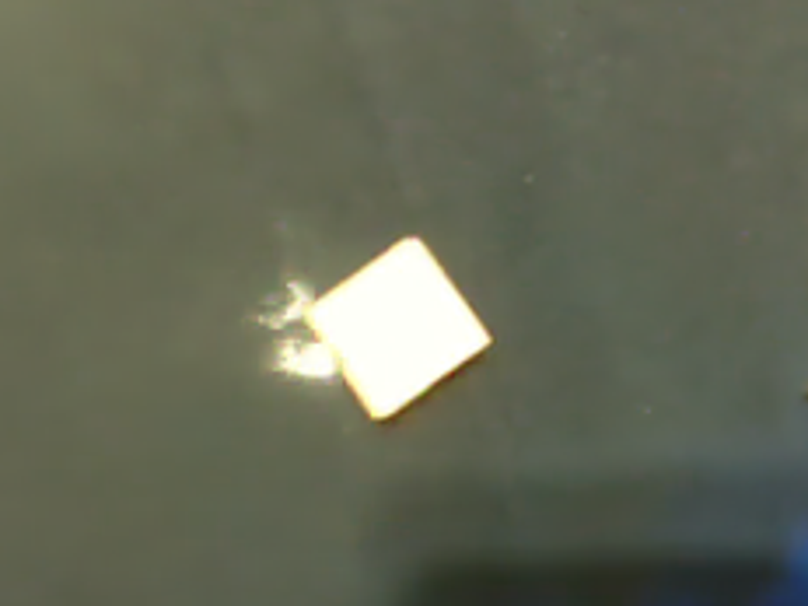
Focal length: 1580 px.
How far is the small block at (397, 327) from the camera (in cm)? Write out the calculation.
Actual size ≈ 3.1 cm
Opposite edges: (340, 368), (455, 287)
Size in pixels = √((455 - 340)² + (368 - 287)²) = 141 px
Distance from the camera = focal length × actual size / size in pixels = 1580 × 3.1 / 141 = 34.7 cm
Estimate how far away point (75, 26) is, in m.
0.374
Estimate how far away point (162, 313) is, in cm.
37.8
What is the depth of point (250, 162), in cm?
37.9
